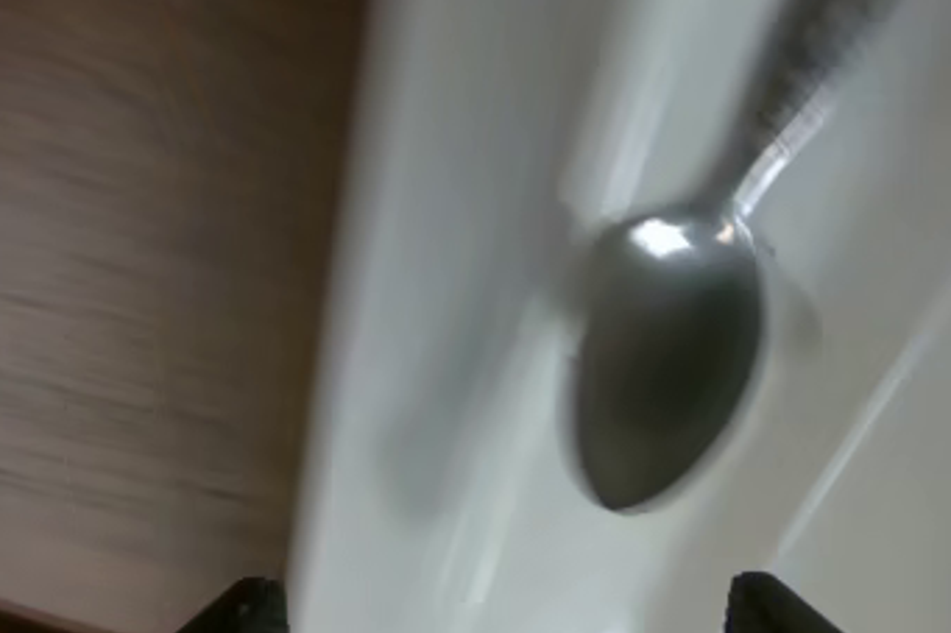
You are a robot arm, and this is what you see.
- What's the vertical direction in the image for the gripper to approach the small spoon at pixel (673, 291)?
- Up.
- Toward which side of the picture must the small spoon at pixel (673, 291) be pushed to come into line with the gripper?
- Left.
